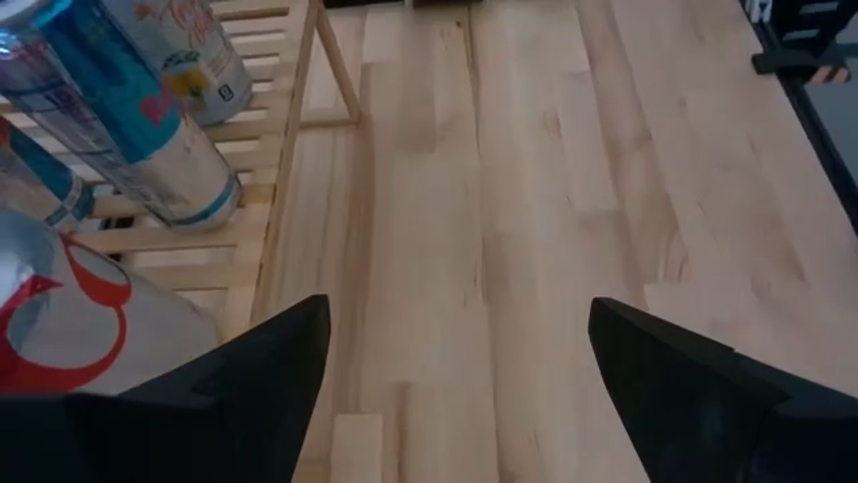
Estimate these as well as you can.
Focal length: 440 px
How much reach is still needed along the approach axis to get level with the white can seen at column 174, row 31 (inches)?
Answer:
6.4 in
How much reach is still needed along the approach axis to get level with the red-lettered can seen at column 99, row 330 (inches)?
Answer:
1.2 in
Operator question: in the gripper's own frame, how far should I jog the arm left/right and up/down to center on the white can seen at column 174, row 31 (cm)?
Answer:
Left by 15.1 cm, then up by 8.5 cm
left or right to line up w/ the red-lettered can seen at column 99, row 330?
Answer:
Left
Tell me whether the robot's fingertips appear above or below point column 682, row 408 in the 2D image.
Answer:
Above
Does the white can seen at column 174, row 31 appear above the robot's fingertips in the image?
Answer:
Yes
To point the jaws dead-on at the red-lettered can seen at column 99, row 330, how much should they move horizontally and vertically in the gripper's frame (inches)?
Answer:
Left by 4.9 in, then down by 0.9 in
